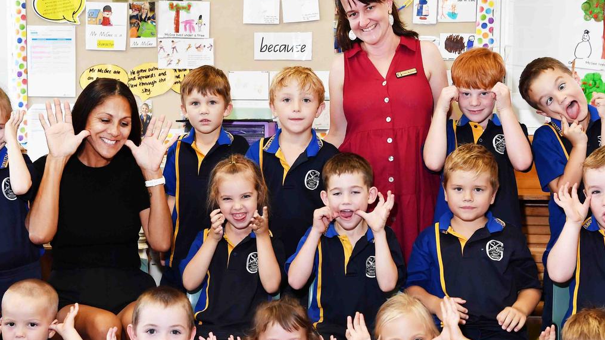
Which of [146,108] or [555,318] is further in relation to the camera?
[146,108]

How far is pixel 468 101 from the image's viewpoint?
8.51ft

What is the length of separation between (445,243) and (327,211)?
1.40 feet

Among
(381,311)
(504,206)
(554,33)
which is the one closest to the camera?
(381,311)

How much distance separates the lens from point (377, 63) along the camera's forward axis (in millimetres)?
2754

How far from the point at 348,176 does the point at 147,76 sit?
1730 millimetres

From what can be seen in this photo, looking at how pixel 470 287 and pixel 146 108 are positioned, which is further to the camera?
pixel 146 108

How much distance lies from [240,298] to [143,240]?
98 centimetres

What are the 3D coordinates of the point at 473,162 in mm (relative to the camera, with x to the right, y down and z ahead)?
(585, -24, 2331)

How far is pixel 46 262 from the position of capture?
2.99 m

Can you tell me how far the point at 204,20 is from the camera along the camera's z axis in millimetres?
3627

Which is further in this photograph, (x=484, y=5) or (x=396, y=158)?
(x=484, y=5)

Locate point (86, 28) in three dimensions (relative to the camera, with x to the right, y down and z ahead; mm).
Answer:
(-1167, -765, 3688)

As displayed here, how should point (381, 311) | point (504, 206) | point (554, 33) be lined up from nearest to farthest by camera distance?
point (381, 311) < point (504, 206) < point (554, 33)

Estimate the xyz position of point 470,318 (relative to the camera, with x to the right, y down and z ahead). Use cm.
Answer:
(55, 49, 224)

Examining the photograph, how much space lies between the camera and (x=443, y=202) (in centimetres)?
256

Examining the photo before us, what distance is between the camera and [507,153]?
2.57 metres

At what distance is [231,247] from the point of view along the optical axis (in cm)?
245

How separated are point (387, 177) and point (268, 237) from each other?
1.88ft

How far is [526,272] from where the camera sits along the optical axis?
2302 millimetres

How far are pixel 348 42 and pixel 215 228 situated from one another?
995 millimetres

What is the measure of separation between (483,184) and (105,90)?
1412 mm

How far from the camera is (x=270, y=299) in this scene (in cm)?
241
